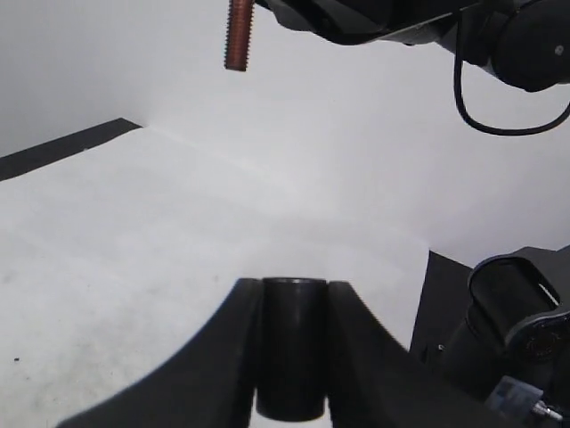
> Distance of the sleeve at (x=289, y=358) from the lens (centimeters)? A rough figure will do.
10
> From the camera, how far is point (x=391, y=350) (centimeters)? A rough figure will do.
8
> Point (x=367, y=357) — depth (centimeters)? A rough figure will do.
8
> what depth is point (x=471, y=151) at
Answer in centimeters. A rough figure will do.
67
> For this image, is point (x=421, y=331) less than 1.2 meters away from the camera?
Yes.
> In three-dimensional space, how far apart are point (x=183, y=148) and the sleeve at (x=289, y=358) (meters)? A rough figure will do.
0.76
